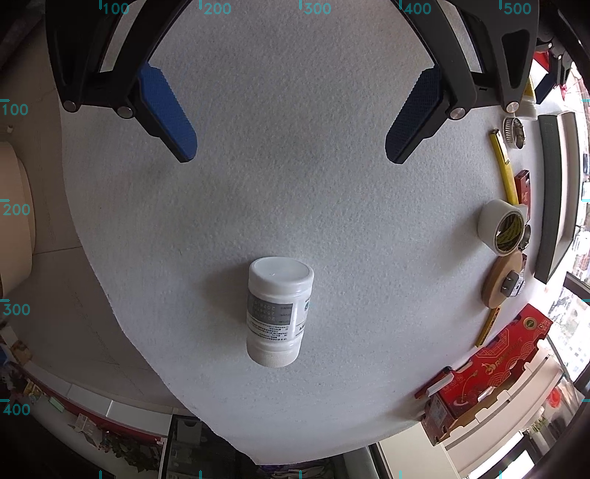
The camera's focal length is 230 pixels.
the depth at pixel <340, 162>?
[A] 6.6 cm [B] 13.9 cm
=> B
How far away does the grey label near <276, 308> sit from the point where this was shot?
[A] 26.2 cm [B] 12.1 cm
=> B
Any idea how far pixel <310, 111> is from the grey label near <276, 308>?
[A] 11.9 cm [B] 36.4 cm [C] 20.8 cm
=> A
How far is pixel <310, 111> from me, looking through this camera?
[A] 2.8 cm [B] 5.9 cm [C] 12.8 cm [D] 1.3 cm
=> C
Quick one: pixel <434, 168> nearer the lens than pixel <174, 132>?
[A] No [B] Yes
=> A
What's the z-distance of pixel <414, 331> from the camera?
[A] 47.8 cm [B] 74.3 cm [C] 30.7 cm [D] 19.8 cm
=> D
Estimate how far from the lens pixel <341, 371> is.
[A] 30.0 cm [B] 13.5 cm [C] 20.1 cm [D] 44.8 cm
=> C
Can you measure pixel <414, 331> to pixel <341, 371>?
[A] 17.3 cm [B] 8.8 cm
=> B
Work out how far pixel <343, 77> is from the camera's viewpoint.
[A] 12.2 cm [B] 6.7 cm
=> A
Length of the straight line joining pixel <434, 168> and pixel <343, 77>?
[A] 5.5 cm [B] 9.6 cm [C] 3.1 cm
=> B
